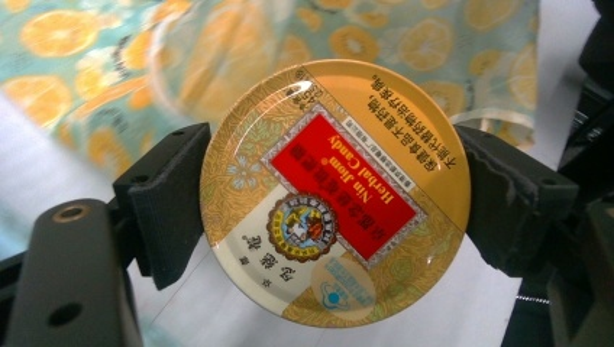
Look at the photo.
Estimate how far from the lens point (131, 31) is. In cm, please.
26.5 cm
Which of these two is further from the camera: point (25, 164), the round yellow-and-red herbal candy tin seen at (333, 194)?
Point (25, 164)
depth check: point (523, 180) vs point (115, 73), which is farther
Point (115, 73)
How much distance separates the camera from point (410, 33) in cm?
30.0 cm
What's the camera depth reading for point (540, 156) in cm?
28.2 cm
Is the camera more than 10 cm away from point (274, 258)?
No
I'm wondering how far the round yellow-and-red herbal candy tin seen at (333, 194) is from point (540, 156). In cm, please.
29.3 cm
